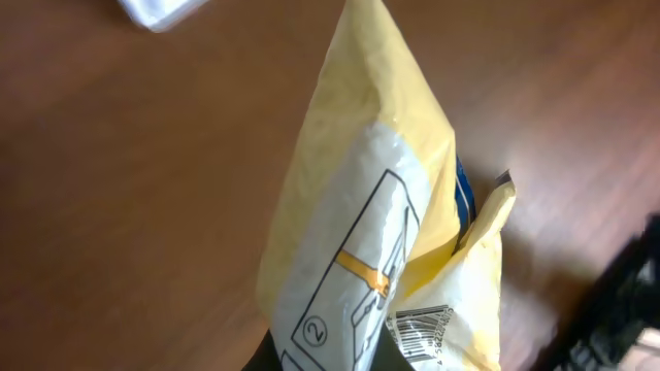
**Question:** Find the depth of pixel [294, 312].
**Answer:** about 0.068 m

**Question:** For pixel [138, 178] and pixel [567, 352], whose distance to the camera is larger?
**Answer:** pixel [567, 352]

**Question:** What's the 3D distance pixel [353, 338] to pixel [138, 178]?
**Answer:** about 0.312 m

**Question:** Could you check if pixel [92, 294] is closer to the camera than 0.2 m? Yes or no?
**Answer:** no

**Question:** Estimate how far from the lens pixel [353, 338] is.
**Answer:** about 0.063 m

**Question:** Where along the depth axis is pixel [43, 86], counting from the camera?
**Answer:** about 0.291 m

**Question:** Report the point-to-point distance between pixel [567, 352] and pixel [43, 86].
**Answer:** about 0.665 m

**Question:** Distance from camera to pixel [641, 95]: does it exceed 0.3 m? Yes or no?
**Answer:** yes

